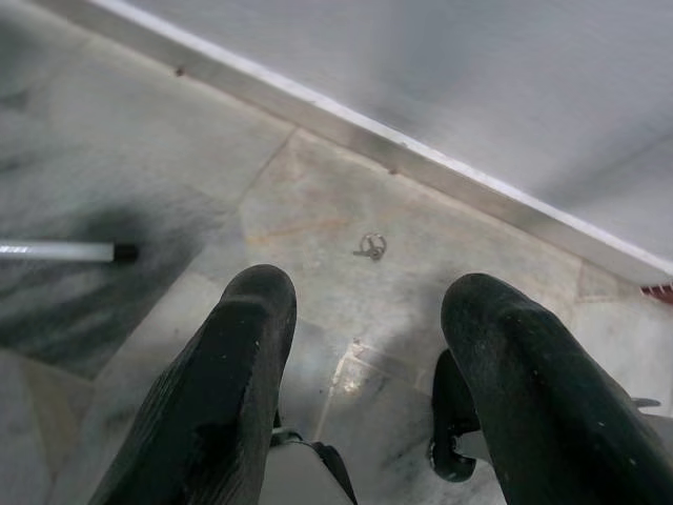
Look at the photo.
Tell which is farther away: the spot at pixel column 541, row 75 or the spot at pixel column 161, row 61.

The spot at pixel column 161, row 61 is further.

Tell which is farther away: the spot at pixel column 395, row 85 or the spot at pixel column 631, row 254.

The spot at pixel column 631, row 254 is further.

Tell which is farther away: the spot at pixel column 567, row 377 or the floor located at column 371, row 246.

The floor located at column 371, row 246 is further.

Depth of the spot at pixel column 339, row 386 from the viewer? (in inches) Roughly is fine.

About 25in from the camera.

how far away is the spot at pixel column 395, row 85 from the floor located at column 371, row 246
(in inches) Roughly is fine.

That's roughly 10in.

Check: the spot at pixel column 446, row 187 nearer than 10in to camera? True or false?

false

